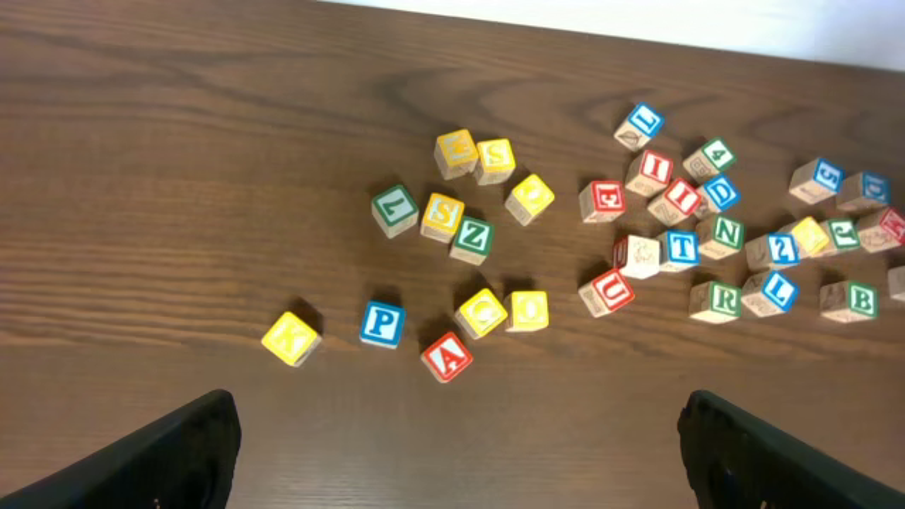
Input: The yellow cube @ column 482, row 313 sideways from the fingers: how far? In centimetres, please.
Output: Around 2.2 centimetres to the right.
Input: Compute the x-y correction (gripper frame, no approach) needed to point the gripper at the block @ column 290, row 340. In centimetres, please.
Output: Shift 12.4 centimetres to the left and 13.7 centimetres down.
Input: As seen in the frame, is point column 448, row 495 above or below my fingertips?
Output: In the frame, point column 448, row 495 is below the fingertips.
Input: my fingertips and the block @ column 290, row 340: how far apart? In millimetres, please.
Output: Approximately 280 millimetres.
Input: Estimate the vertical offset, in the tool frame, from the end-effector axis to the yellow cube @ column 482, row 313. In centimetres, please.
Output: The gripper should go 13.4 centimetres down.
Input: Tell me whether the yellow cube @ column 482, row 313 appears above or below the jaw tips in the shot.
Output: The yellow cube @ column 482, row 313 appears above the jaw tips in the shot.
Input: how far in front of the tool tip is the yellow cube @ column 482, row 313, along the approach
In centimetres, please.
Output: About 24.2 centimetres along the axis.
